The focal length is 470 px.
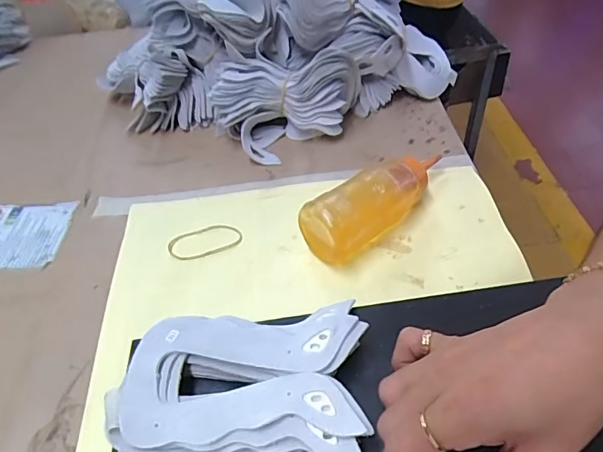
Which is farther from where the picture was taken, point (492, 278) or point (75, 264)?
point (75, 264)

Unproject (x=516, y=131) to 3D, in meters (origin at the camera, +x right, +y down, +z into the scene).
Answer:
(0.767, -0.335, 1.634)

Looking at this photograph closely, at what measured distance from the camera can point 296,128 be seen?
471 millimetres

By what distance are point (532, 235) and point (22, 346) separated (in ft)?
4.337

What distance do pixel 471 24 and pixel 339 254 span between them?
101.4cm

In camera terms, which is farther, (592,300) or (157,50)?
(157,50)

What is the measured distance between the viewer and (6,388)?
1.055 ft

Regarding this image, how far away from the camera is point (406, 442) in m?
0.209

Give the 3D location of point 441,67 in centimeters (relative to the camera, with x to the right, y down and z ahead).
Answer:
(15.0, -16.9, 49.6)

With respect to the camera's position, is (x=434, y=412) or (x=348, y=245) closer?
(x=434, y=412)

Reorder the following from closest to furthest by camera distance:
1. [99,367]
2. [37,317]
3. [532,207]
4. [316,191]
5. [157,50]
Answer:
1. [99,367]
2. [37,317]
3. [316,191]
4. [157,50]
5. [532,207]

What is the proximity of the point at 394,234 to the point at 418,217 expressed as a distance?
0.030m

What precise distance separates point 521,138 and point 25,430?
1.670 metres

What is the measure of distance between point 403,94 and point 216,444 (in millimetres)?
399

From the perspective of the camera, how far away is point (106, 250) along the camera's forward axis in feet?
1.309

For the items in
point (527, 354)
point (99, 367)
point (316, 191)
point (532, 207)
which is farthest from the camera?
point (532, 207)

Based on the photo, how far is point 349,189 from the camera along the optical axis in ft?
1.183

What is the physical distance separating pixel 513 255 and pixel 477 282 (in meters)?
0.038

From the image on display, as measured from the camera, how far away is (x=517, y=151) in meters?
1.571

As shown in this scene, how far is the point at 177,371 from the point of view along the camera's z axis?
27.1 centimetres

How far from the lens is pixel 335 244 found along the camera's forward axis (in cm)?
34.9

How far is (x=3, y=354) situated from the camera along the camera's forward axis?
1.112 ft

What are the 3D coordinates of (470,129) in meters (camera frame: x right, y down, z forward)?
(0.453, -0.257, 1.237)
